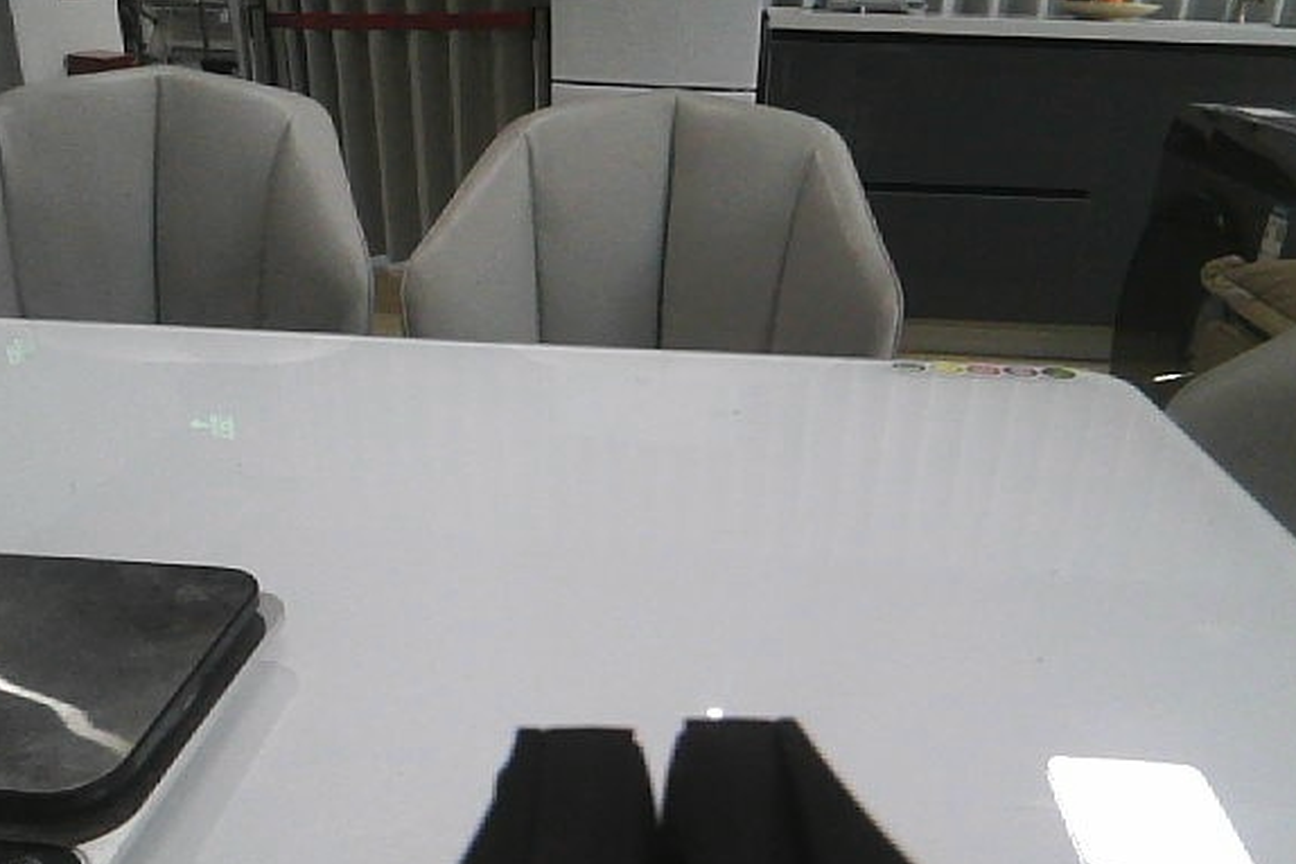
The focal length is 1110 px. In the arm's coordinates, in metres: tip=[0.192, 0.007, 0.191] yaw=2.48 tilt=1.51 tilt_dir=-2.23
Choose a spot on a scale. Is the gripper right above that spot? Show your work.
Scale: pixel (68, 671)
Where the gripper would land: (661, 808)
Gap right in the image ≈ -0.201 m
Gap up in the image ≈ 0.237 m
Image right, in the arm's axes = (cos(yaw), sin(yaw)) = (cos(2.48), sin(2.48)) = (-0.789, 0.614)
Image up, in the arm's axes = (-sin(yaw), cos(yaw)) = (-0.614, -0.789)
Move = gap right × image right + gap up × image up = -0.201 × (-0.789, 0.614) + 0.237 × (-0.614, -0.789) = (0.013, -0.310) m
Target = tip + move = (0.192, 0.007) + (0.013, -0.310) = (0.205, -0.303) m
Distance to move = √(0.013² + (-0.310)²) = 0.310 m
Lined up (within 0.02 m)? 0.310 ≥ 0.02, so no
